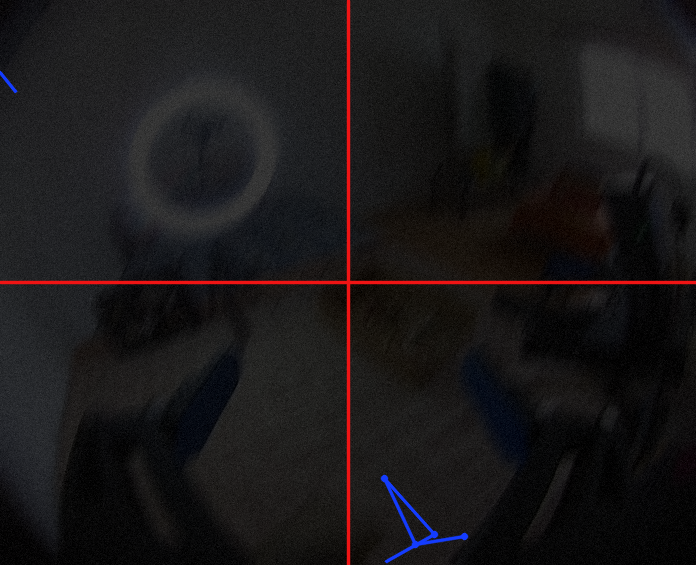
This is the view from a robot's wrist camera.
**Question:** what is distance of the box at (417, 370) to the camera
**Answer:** Maybe 12.9 inches.

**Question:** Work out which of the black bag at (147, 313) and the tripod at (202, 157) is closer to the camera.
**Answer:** That's the tripod.

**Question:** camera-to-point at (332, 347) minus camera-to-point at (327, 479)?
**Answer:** by 7.8 inches

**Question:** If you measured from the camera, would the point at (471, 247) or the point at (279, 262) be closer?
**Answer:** The point at (279, 262) is closest.

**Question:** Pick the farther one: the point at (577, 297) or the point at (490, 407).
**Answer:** It's the point at (577, 297).

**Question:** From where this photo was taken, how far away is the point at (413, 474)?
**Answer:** It's roughly 9.6 inches from the lens.

